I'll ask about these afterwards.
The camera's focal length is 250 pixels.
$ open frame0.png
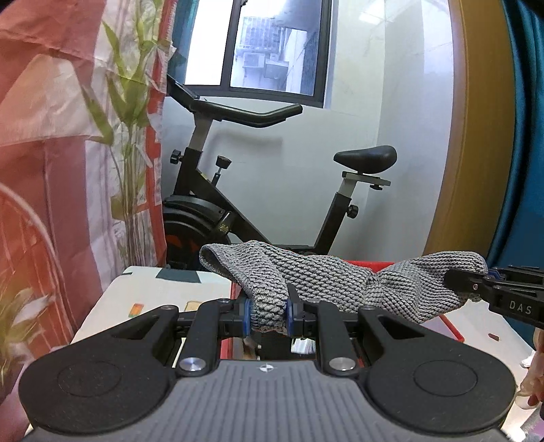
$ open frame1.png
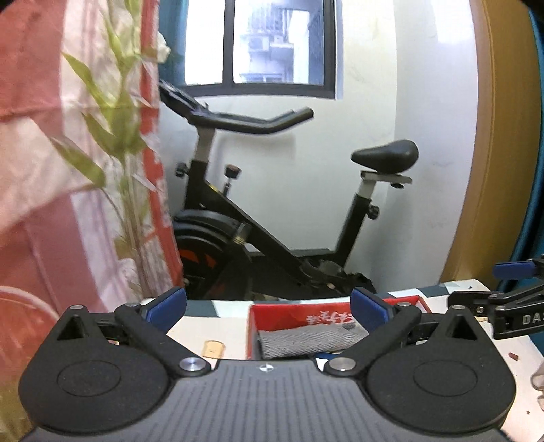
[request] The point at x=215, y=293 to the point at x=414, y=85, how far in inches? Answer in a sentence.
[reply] The Euclidean distance from the point at x=215, y=293 to the point at x=414, y=85 measures 46.9 inches.
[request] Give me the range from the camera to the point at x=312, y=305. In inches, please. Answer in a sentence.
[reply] Looking through the camera, the point at x=312, y=305 is about 15.2 inches away.
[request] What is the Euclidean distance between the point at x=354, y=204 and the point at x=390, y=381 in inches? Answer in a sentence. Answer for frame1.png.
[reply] As the crow flies, the point at x=354, y=204 to the point at x=390, y=381 is 35.1 inches.
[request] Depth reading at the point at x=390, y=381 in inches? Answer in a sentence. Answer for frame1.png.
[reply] Relative to the camera, the point at x=390, y=381 sits at a depth of 1.9 inches.
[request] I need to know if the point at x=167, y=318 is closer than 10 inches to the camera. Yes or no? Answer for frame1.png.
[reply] yes
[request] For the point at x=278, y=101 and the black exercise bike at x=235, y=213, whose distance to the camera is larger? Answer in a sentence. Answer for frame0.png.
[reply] Of the point at x=278, y=101 and the black exercise bike at x=235, y=213, the one farther from the camera is the point at x=278, y=101.
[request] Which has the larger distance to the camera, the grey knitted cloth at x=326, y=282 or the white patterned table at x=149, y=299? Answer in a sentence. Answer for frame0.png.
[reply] Of the pair the grey knitted cloth at x=326, y=282 and the white patterned table at x=149, y=299, the one farther out is the white patterned table.
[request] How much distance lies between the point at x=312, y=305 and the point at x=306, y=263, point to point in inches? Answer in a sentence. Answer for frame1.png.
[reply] The point at x=306, y=263 lies at a distance from the point at x=312, y=305 of about 15.5 inches.
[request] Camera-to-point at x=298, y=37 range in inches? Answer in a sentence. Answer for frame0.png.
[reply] The distance from the camera to the point at x=298, y=37 is 42.6 inches.
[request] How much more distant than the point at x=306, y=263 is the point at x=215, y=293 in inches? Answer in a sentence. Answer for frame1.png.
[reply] The point at x=215, y=293 is more remote from the camera than the point at x=306, y=263 by 8.7 inches.
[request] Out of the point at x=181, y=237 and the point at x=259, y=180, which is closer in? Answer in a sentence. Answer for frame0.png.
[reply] Between the point at x=259, y=180 and the point at x=181, y=237, the nearer to the camera turns out to be the point at x=181, y=237.
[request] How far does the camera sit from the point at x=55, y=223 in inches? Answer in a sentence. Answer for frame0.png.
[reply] The point at x=55, y=223 has a depth from the camera of 11.1 inches.
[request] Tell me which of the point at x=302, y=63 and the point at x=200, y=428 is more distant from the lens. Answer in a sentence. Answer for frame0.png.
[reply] Measured from the camera, the farther of the point at x=302, y=63 and the point at x=200, y=428 is the point at x=302, y=63.
